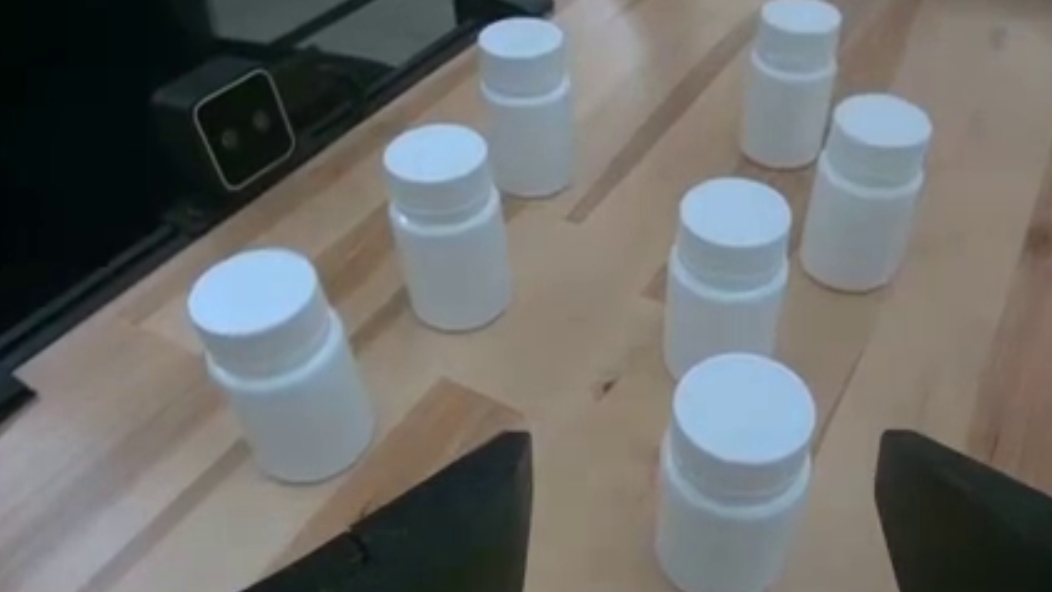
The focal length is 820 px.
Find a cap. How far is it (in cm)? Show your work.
Location: (740, 430)
Edges: (731, 501), (751, 355)
Span in pixels = √((751 - 731)² + (501 - 355)²) = 147 px
Physical span ≈ 3.8 cm
Distance = focal length × physical span / span in pixels = 820 × 3.8 / 147 = 21.2 cm
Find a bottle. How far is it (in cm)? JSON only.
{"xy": [281, 363], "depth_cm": 23.0}
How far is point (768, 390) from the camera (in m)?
0.206
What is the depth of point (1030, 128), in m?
0.424
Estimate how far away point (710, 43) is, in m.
0.484
